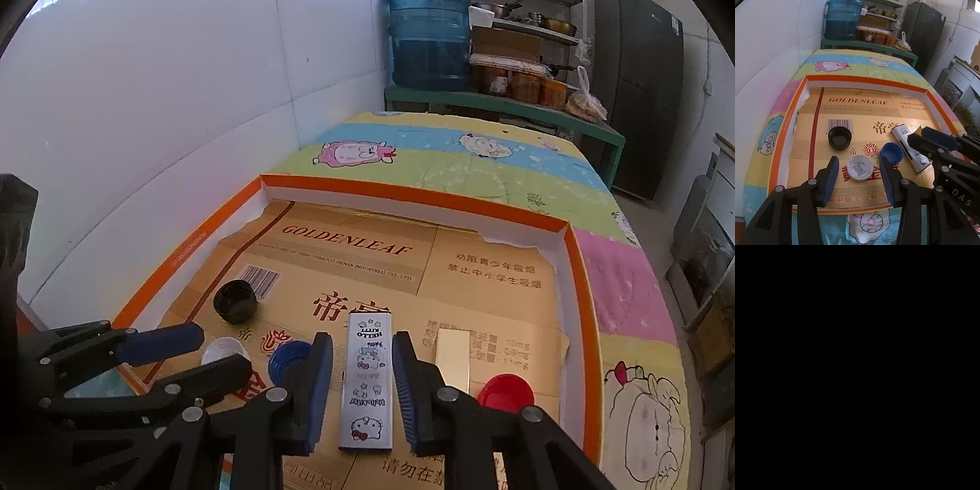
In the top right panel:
hey which is further back, the orange-rimmed tray seen at (862, 79) or the white cap seen at (860, 168)
Answer in a sentence.
Comparing the white cap seen at (860, 168) and the orange-rimmed tray seen at (862, 79), the more distant object is the orange-rimmed tray.
depth of the spot at pixel (899, 211)
Answer in a sentence.
From the lens, the spot at pixel (899, 211) is about 10.2 centimetres away.
Which is at less depth: the black cap seen at (840, 137) or the spot at pixel (862, 67)? Answer in a sentence.
Between the spot at pixel (862, 67) and the black cap seen at (840, 137), the nearer to the camera turns out to be the black cap seen at (840, 137).
Checking: how far is the blue cap seen at (892, 152) from the black cap seen at (840, 137)? Answer in a sentence.
The distance from the blue cap seen at (892, 152) to the black cap seen at (840, 137) is 7.3 centimetres.
I want to know how far the blue cap seen at (892, 152) is from the camera. Answer in a sentence.
The picture puts the blue cap seen at (892, 152) at a depth of 14.9 centimetres.
The spot at pixel (912, 192) — depth? Answer in a sentence.
The camera sees the spot at pixel (912, 192) at a depth of 6.1 centimetres.
Measure how far the spot at pixel (899, 211) and the spot at pixel (918, 162) are from each other. Answer in a sentence.
The spot at pixel (899, 211) and the spot at pixel (918, 162) are 7.2 centimetres apart.
